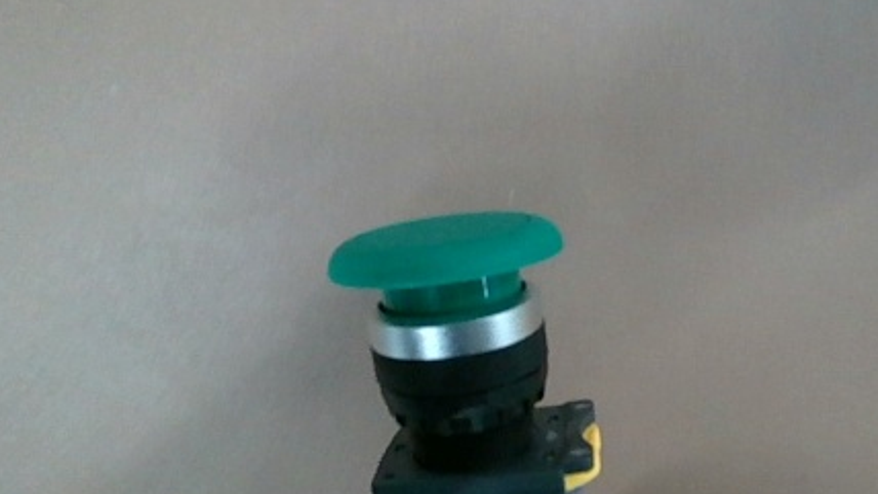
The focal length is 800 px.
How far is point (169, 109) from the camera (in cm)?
24.8
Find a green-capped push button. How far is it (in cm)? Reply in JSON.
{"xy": [448, 265], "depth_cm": 12.0}
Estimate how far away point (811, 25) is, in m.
0.24
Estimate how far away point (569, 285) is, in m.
0.27
